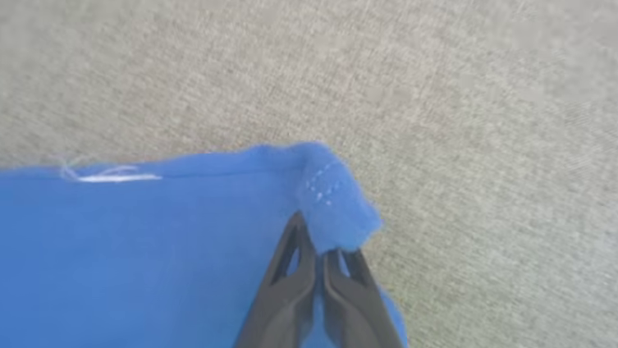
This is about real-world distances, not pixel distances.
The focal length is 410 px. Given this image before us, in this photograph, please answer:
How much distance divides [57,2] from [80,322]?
105mm

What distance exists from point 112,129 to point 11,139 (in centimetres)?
3.3

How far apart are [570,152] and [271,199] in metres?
0.099

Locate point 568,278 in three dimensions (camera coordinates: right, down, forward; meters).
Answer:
(0.082, 0.033, 0.127)

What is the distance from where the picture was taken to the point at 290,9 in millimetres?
137

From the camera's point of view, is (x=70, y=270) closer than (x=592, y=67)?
Yes

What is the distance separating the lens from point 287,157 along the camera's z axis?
12.6 cm

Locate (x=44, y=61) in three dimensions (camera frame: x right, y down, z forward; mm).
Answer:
(-87, -37, 132)

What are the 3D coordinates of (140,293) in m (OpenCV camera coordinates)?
(-0.050, 0.035, 0.118)

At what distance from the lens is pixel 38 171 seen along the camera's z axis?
0.124m

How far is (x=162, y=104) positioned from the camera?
130 mm

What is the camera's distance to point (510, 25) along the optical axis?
5.48 inches

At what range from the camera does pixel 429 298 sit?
0.409 ft

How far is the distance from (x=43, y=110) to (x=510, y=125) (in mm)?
153

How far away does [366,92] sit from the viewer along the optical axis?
0.133 m

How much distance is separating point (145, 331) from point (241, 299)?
0.030 meters

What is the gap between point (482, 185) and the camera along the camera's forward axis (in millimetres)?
130

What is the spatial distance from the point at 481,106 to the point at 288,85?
0.064m

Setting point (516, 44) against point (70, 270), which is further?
point (516, 44)

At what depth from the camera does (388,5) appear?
0.454ft
